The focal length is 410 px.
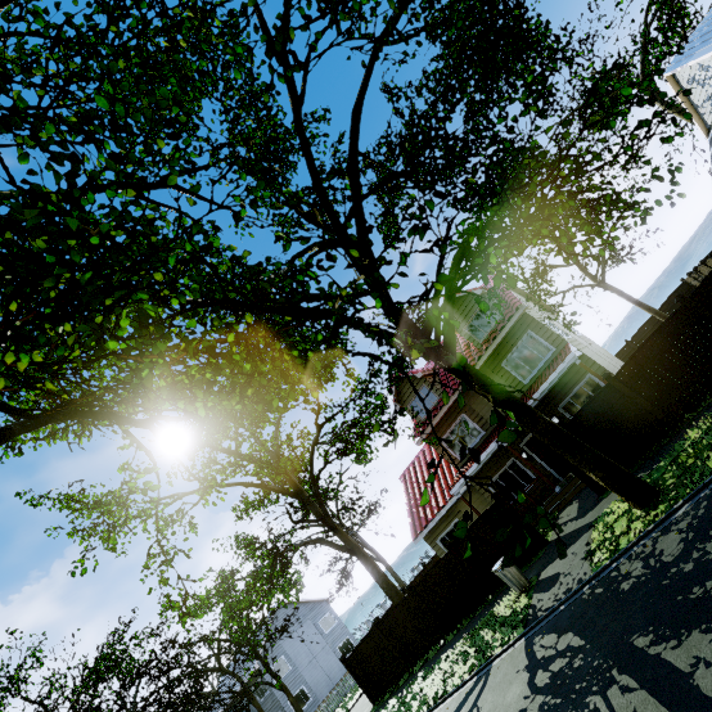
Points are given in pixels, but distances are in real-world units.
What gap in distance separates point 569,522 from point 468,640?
15.7 ft

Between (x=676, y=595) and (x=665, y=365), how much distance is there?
7.68 meters

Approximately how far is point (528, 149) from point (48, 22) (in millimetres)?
11448

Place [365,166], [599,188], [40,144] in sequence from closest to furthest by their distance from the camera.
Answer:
[40,144], [599,188], [365,166]

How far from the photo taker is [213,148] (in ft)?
43.8

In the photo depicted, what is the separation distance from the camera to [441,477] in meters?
22.1

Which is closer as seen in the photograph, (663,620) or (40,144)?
(40,144)

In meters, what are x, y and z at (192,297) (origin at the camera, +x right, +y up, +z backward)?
(-2.56, 0.92, -6.63)

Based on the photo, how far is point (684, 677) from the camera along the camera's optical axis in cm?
425

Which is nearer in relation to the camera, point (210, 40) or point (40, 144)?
point (40, 144)

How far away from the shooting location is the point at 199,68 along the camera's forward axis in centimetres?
1341

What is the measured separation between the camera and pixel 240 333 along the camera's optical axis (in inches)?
256

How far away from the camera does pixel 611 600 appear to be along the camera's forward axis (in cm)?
697

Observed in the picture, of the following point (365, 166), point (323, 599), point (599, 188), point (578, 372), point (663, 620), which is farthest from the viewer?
point (323, 599)

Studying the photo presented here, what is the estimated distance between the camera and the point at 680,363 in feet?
35.8

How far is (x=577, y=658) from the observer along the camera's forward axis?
6.44 meters

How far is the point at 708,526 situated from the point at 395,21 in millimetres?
14106

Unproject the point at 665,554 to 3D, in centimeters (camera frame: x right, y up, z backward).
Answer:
(516, -331, -659)

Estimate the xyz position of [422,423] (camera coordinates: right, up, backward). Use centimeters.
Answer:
(323, -323, -1952)

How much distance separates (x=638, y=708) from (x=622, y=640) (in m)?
1.43

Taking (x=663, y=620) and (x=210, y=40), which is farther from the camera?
(x=210, y=40)

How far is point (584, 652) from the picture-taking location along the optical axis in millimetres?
6427

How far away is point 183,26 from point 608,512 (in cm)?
1743
